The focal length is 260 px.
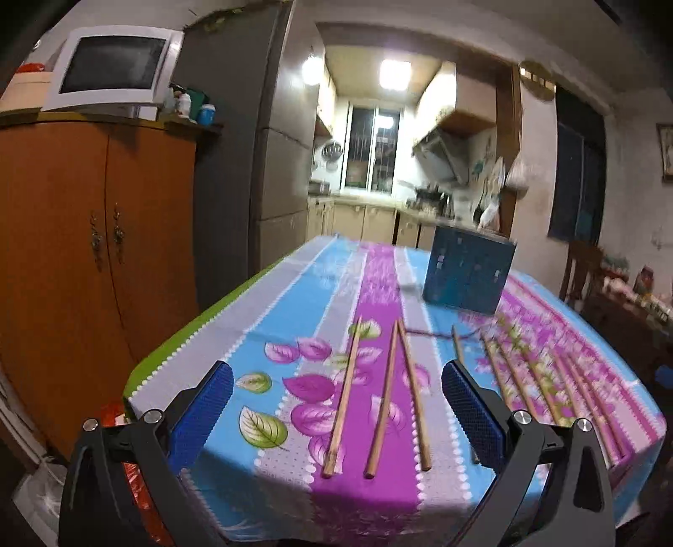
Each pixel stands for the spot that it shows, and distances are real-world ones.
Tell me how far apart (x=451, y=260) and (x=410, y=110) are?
12.230 ft

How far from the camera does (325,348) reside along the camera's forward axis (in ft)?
0.980

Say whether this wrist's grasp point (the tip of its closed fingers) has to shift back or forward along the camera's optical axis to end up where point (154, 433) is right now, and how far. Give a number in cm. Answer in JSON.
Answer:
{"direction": "back", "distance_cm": 7.8}

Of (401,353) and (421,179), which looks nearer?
(401,353)

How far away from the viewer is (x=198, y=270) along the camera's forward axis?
40.55 inches

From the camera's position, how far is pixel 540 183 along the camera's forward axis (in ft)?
4.154

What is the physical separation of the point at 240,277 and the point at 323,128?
2551 mm

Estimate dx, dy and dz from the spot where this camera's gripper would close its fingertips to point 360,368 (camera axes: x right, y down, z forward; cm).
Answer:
(2.8, 5.4, 14.1)

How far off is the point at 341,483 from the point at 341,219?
323.9 cm

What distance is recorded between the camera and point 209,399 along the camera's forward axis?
8.4cm

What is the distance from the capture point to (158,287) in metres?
0.731

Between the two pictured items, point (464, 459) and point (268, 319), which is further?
point (268, 319)

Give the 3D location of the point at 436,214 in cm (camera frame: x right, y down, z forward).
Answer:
(89.3, -63.4, 211.2)

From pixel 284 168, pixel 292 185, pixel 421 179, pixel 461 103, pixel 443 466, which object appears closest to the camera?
pixel 443 466

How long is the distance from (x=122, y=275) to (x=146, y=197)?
0.241 meters

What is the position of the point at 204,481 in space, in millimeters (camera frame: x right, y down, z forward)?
(-98, 146, 134)

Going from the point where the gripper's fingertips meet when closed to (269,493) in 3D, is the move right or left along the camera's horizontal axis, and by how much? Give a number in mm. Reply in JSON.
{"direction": "left", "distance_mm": 46}

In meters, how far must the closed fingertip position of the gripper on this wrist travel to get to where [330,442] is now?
0.099

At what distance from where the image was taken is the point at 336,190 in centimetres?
352.6

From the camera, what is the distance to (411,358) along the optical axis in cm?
28.8

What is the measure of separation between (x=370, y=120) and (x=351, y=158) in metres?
0.687

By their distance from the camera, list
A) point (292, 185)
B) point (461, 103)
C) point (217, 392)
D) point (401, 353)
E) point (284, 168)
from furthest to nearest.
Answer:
point (461, 103) > point (292, 185) > point (284, 168) > point (401, 353) > point (217, 392)

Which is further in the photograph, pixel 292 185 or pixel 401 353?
pixel 292 185

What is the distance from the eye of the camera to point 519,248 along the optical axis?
1.441 m

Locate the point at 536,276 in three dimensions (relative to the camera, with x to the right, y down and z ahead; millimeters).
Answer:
(1485, -76, 1497)

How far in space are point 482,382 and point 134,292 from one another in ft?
2.860

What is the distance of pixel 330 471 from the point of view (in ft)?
0.499
